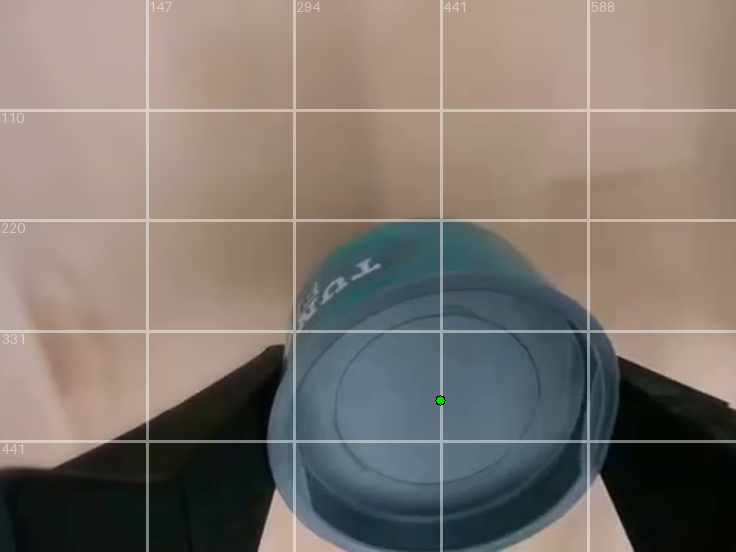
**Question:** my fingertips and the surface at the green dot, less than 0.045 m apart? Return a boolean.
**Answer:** true

